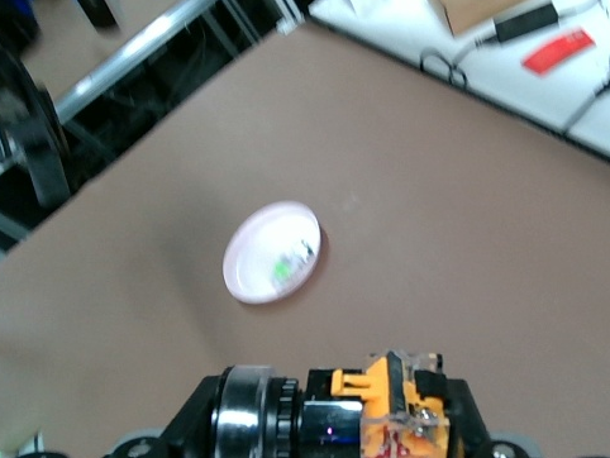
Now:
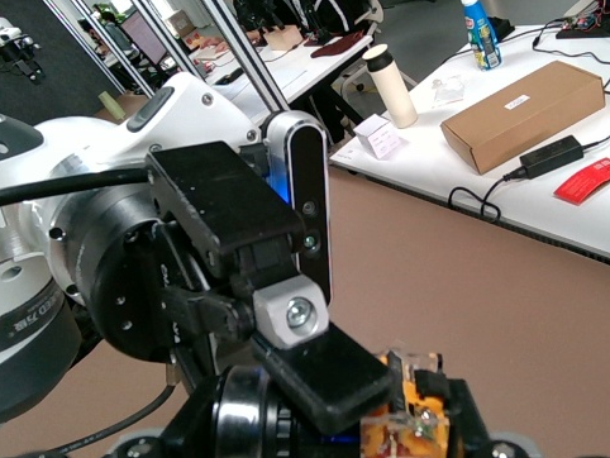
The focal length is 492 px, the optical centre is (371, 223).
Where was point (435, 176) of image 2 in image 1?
[411, 37]
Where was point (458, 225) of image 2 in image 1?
[425, 91]
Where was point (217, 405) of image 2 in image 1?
on the gripper
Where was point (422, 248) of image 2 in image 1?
[387, 112]
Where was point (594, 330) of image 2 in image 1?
[529, 199]
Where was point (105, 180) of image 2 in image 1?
moved
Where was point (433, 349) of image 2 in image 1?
[386, 209]
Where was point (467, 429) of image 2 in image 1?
on the gripper
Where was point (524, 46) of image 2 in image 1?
out of view
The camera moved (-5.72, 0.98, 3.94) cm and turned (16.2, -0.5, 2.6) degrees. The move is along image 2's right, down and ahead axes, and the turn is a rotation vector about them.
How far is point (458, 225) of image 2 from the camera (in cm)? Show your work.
Same point in image 1: (425, 91)
Lens distortion: small
Without the rotation = (425, 91) rotated by (-16.2, 0.5, -2.6) degrees = (425, 231)
Disparity in x = 425 - 458 = -33 px
Pixels from centre = 425 - 371 = 54 px
Depth = (focal length * move right - pixels from centre * move ahead) / disparity = (492 * (-5.72) - 54 * 3.94) / (-33) = (-2814.24 - 212.76) / (-33) = -3027 / (-33) = 91.7 cm
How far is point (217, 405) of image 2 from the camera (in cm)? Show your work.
Same point in image 1: it moves with the camera, so can't triangulate
Depth ≈ 13.6 cm
